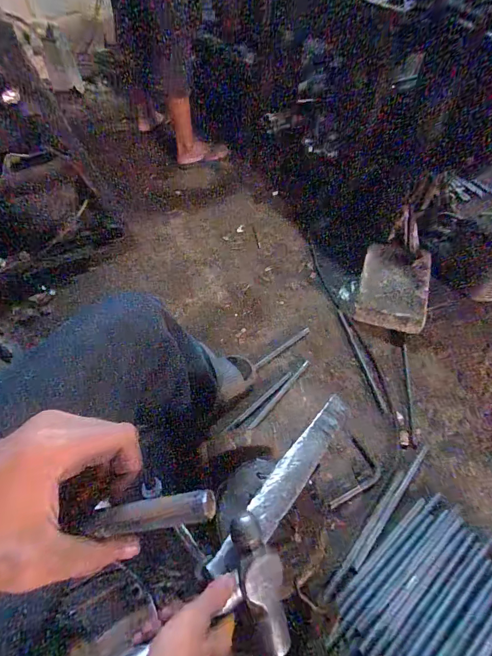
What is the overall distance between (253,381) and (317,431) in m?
0.434

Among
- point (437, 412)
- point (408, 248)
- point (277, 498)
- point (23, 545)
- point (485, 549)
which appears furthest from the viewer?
point (408, 248)

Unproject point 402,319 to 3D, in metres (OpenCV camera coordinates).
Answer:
(0.461, -0.026, 1.027)

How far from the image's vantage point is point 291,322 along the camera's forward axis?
43.41 inches

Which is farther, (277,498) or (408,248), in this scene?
(408,248)

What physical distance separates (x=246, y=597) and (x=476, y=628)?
0.559 meters

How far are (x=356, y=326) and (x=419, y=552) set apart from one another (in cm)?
59.5

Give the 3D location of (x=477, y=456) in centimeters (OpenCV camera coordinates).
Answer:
(60.6, 33.6, 91.5)

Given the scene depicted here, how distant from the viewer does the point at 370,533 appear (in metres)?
0.748

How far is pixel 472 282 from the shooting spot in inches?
44.18

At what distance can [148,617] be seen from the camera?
0.341m

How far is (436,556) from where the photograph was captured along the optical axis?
0.726 metres

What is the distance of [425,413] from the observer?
0.985m

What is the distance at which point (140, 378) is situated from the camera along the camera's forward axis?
2.456ft

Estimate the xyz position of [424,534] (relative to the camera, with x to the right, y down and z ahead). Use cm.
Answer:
(38.5, 44.4, 75.3)

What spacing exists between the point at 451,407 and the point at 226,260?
0.850 metres

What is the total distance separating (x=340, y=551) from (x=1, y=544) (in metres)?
0.732

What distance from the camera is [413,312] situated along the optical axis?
1.015 meters

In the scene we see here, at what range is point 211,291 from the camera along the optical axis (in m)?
1.142

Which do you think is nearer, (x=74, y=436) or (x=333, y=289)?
(x=74, y=436)

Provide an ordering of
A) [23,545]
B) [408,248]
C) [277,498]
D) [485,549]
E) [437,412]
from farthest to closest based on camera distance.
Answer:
[408,248] > [437,412] > [485,549] > [277,498] > [23,545]

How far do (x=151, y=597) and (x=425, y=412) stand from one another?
2.887 ft

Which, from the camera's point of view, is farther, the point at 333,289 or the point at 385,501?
the point at 333,289
